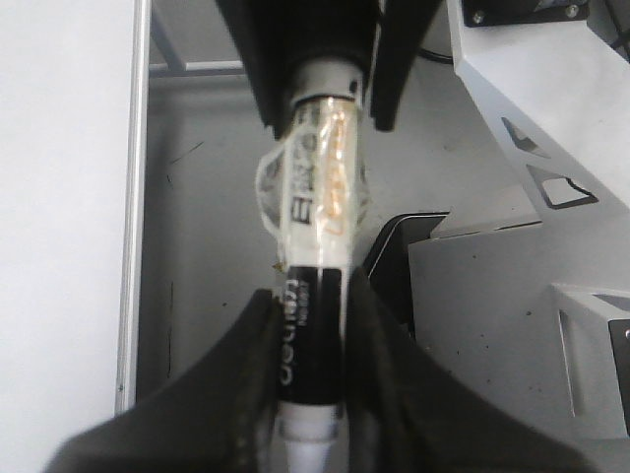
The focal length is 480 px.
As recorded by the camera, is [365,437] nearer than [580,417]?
Yes

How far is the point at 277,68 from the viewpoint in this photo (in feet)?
0.37

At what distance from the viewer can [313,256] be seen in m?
0.11

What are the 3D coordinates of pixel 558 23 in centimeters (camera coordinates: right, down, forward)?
(19.5, -15.4, 39.1)

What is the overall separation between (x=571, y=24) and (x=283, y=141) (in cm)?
37.5

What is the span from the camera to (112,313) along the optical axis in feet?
1.29

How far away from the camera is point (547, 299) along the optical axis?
1.753ft

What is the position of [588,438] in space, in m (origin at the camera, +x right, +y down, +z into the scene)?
(0.259, 0.213, 0.463)

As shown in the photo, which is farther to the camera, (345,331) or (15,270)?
(15,270)

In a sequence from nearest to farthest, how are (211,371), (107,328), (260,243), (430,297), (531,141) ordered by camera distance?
(211,371) < (107,328) < (531,141) < (430,297) < (260,243)

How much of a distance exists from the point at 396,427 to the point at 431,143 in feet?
3.82

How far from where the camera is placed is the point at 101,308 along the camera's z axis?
386mm

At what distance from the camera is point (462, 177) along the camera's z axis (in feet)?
3.79

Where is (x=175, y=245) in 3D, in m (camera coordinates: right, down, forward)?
(-0.325, 0.072, 1.123)

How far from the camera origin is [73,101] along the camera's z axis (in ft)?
1.28

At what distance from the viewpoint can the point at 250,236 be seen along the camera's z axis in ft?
3.74

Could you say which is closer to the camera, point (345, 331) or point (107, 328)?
point (345, 331)

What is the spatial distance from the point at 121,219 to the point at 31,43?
149 millimetres

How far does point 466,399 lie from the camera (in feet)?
0.25

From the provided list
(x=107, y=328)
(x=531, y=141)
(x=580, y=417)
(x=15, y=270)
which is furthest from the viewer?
(x=580, y=417)

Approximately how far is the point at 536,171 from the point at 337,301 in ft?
1.42

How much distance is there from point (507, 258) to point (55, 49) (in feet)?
1.74

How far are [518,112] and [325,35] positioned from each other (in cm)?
32.3
